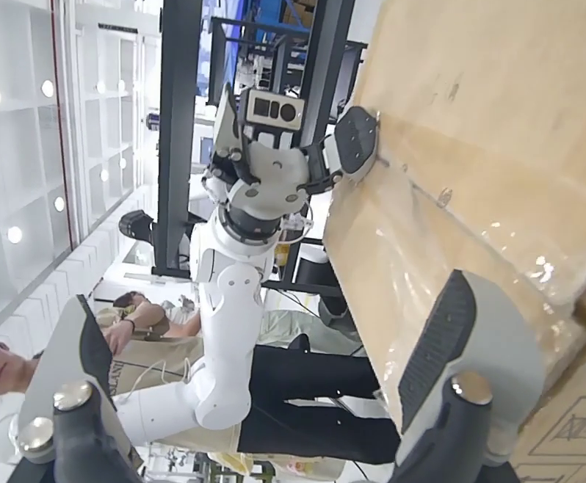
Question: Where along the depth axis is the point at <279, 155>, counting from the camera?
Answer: 0.313 m.

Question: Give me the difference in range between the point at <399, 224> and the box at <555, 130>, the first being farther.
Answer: 0.108 m.

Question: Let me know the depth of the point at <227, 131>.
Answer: 0.270 m.

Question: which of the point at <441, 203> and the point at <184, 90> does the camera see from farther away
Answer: The point at <184, 90>.

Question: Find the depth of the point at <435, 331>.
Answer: 0.086 m.

